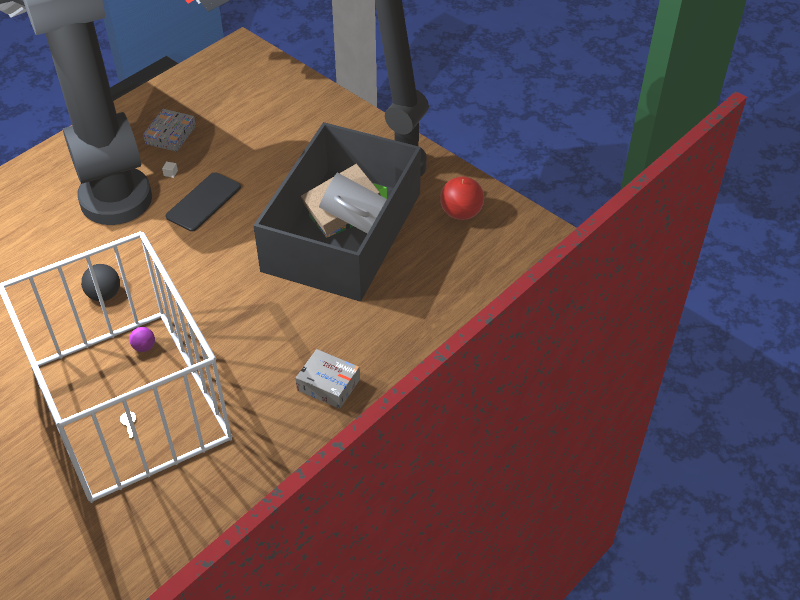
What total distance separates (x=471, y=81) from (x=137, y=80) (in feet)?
3.94

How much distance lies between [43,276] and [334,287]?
53.6cm

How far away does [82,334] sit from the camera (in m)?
1.85

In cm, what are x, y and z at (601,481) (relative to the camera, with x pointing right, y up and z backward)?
(41.4, -37.3, -223.4)

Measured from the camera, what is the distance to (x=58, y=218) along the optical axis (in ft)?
6.83

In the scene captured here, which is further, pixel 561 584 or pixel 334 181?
pixel 561 584

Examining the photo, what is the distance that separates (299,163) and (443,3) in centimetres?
238.5

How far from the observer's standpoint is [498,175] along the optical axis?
355.1cm

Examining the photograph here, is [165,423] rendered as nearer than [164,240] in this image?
Yes

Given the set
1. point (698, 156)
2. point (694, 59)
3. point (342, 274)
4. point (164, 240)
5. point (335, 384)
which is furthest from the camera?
point (694, 59)

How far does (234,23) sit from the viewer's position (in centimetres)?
410.8

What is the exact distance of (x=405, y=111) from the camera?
202.3cm

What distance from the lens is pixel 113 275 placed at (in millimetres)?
1913

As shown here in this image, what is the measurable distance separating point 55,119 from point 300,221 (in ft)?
6.56

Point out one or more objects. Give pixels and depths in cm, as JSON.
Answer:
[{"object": "box", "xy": [328, 378], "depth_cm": 178.6}, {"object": "mug", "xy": [352, 202], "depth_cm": 192.7}]

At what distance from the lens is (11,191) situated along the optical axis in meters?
2.13

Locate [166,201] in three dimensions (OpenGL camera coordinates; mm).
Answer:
(-454, 191, -2113)

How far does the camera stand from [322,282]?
1.94 meters
